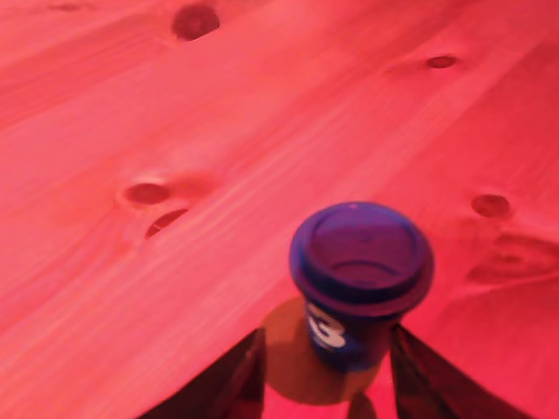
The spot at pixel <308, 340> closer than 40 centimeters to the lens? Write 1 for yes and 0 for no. 1
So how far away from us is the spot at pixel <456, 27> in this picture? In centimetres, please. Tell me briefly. Depth: 30 centimeters.
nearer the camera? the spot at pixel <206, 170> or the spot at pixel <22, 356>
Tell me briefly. The spot at pixel <22, 356>, by the look of it.
